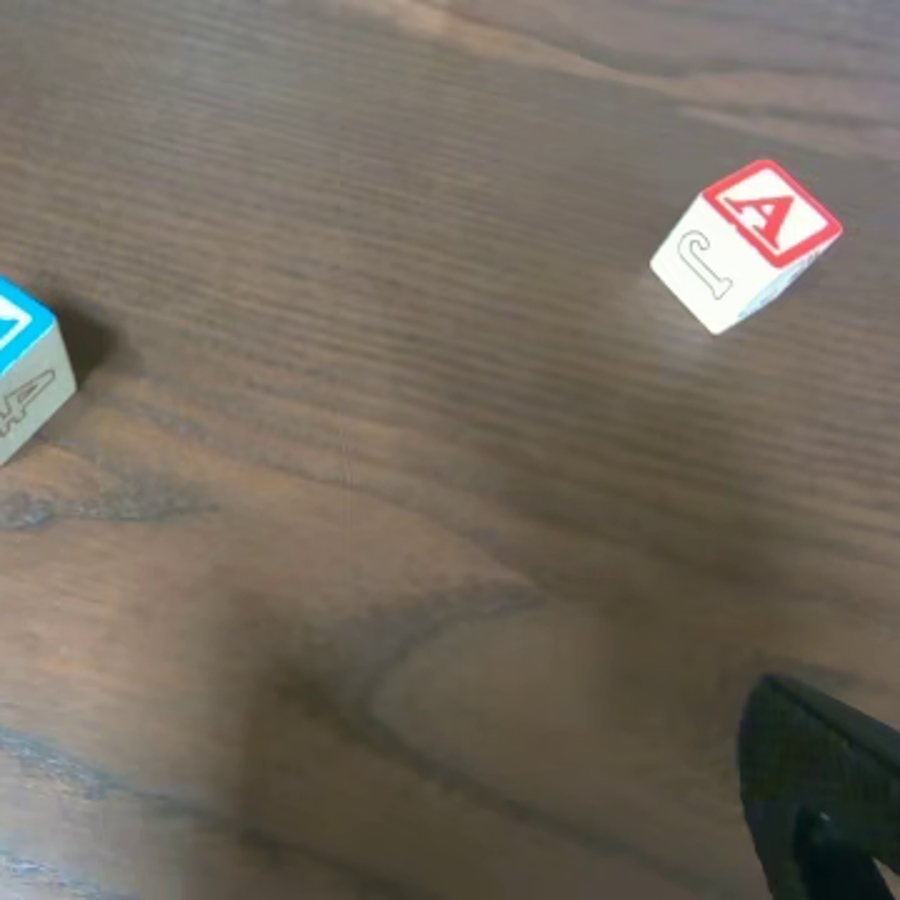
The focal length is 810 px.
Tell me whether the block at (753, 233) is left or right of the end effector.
Right.
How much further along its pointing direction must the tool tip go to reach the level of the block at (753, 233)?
5.5 inches.
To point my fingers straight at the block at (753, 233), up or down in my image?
Up.
